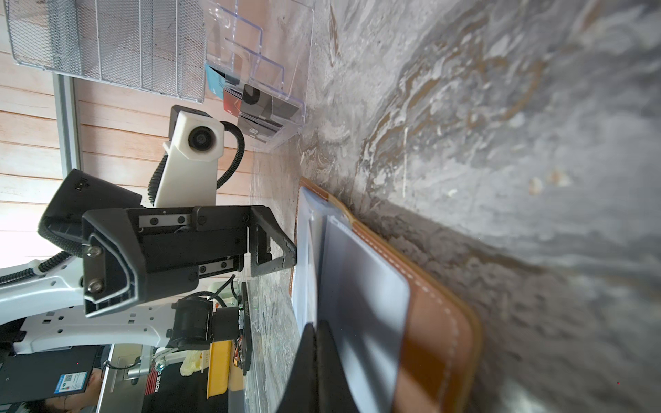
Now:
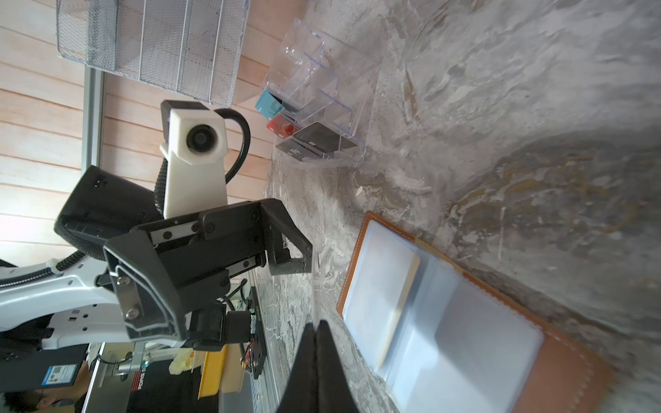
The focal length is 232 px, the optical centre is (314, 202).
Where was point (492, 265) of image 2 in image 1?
[398, 207]
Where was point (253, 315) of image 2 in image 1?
[241, 310]
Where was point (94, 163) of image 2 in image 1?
[75, 168]
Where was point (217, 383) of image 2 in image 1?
[224, 382]
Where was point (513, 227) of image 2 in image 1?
[415, 150]
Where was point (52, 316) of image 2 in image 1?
[25, 319]
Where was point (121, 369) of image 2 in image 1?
[131, 373]
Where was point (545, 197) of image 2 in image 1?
[442, 98]
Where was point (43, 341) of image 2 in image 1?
[15, 345]
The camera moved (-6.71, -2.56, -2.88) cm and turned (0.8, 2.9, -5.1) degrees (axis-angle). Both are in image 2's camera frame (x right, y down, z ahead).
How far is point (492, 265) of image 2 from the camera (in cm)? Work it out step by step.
Same point in image 1: (398, 207)
Lens distortion: small
With the camera's turn undone = (398, 207) rotated by (-0.8, -2.9, 5.1) degrees = (384, 217)
Shift in x = 384 − 492 = -108 px
Pixels from centre = 384 − 314 = 70 px
Depth = (focal length × move right − pixels from centre × move ahead) ÷ shift = (232 × (-6.71) − 70 × (-2.88)) ÷ (-108) = (-1556.72 − (-201.6)) ÷ (-108) = -1355.12 ÷ (-108) = 12.5 cm
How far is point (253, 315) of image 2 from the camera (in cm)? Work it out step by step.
Same point in image 1: (241, 310)
Lens distortion: small, but non-square pixels can throw off triangulation
Estimated depth ≈ 53.3 cm
